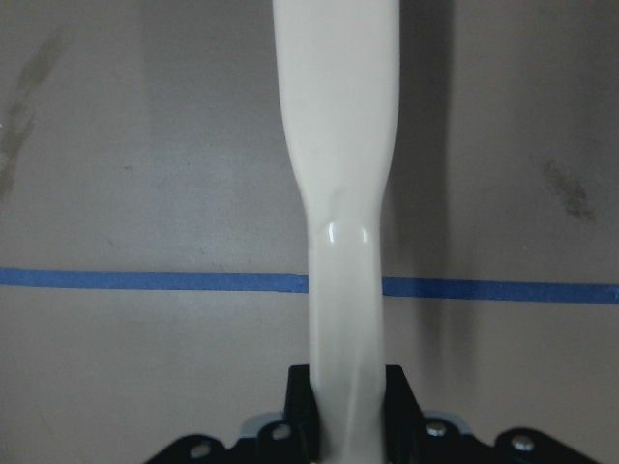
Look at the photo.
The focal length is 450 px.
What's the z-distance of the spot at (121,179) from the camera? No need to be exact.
around 230 millimeters
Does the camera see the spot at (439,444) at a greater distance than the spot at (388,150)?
nope
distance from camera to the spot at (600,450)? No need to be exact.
around 234 millimeters
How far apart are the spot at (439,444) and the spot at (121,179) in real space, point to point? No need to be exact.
around 193 millimeters
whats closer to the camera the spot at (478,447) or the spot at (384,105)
the spot at (478,447)
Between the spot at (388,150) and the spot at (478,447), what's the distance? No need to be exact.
around 89 millimeters
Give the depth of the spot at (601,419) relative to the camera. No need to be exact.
around 230 millimeters
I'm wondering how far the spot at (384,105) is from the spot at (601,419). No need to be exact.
around 204 millimeters
